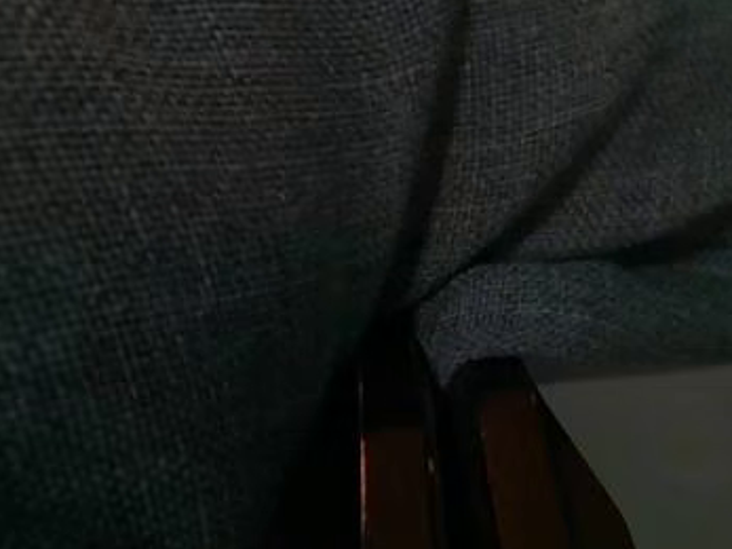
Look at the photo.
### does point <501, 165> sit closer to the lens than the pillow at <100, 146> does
No.

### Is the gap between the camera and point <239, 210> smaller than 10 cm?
Yes.

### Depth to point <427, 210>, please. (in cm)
8.5 cm.

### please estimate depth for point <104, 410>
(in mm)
61 mm.

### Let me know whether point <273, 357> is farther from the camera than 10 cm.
No.

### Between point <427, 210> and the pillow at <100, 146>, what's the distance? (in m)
0.035 m.

